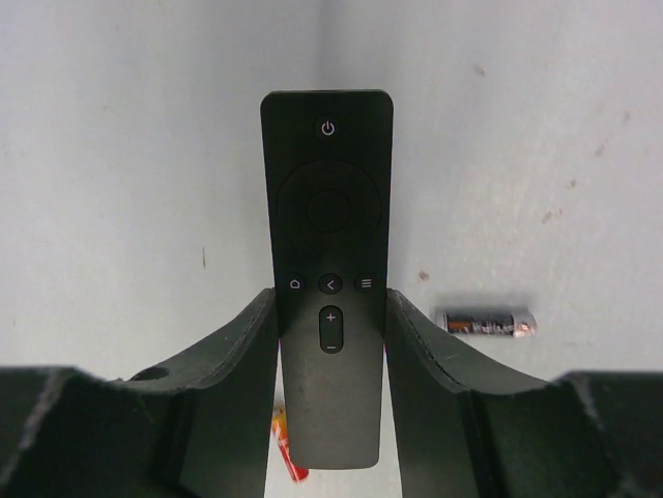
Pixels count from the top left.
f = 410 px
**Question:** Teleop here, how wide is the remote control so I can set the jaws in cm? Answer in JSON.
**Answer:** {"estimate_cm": 4}

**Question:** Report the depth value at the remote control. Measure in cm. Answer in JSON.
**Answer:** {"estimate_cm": 12}

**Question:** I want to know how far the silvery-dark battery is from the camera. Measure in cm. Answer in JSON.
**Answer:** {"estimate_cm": 18}

